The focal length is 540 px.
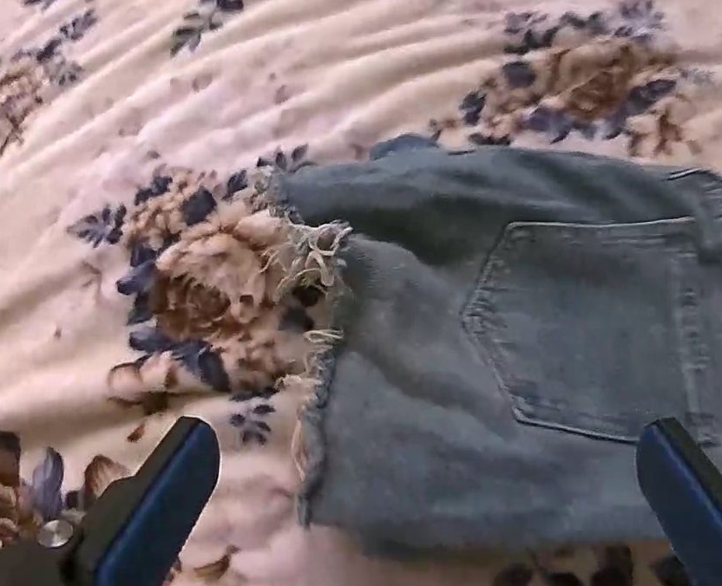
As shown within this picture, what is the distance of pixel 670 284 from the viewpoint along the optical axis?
0.839ft

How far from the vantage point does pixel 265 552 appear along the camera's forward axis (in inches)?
10.97

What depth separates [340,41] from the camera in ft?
1.349

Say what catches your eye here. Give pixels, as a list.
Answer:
- frayed white-threaded hem (317,270)

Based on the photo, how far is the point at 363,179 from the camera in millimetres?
271

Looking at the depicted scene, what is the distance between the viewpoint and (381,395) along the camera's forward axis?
0.229m

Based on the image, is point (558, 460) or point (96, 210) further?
point (96, 210)

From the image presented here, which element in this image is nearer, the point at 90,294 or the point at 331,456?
the point at 331,456

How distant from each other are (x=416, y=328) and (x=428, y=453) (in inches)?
2.25

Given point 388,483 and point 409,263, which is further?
point 409,263

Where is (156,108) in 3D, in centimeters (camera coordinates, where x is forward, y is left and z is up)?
(40.4, 17.4, 15.0)

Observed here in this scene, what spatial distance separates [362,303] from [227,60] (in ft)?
0.964

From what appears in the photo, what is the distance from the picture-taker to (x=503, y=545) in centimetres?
20.7

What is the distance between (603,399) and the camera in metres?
0.242

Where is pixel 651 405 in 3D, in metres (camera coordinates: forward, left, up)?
(0.236, -0.144, -0.058)

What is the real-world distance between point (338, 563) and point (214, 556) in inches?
2.90

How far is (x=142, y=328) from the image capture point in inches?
13.16

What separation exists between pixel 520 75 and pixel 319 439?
32.1 centimetres
